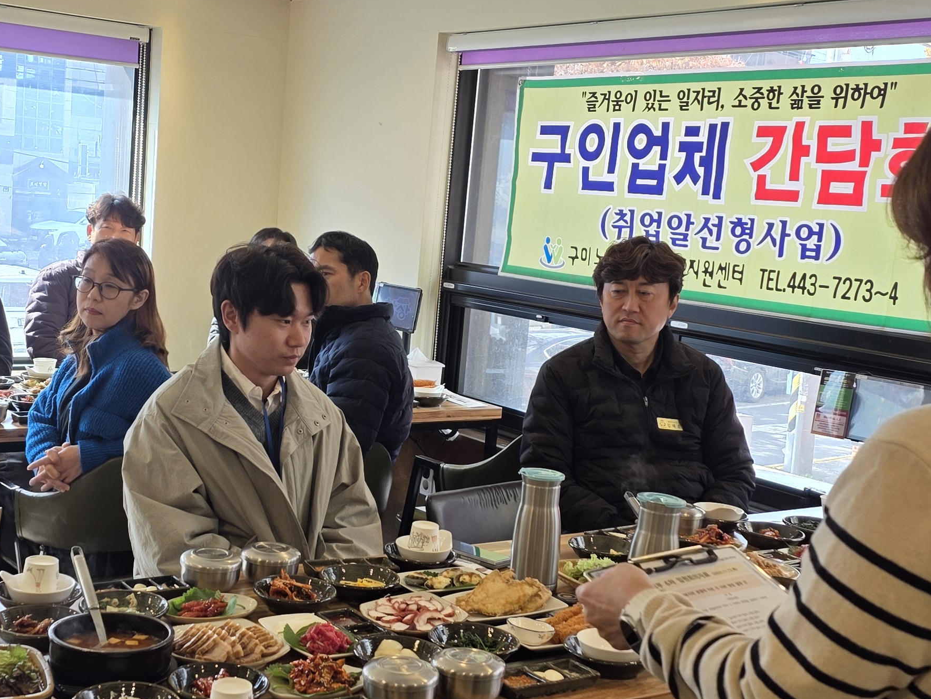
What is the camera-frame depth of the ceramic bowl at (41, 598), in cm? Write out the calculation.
Opposite edges: (0, 590), (79, 589)
True size across the line of sight ~ 13.8 cm
Size in the image = sqrt((79 - 0)**2 + (590 - 589)**2) = 79 px
Focal length ~ 1390 px
Depth = focal length * true size / size in the image = 1390 * 13.8 / 79 = 242.8 cm
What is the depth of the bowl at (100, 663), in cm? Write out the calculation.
Opposite edges: (47, 652), (172, 644)
True size across the line of sight ~ 17.4 cm
Size in the image = sqrt((172 - 47)**2 + (652 - 644)**2) = 125 px
Depth = focal length * true size / size in the image = 1390 * 17.4 / 125 = 193.5 cm
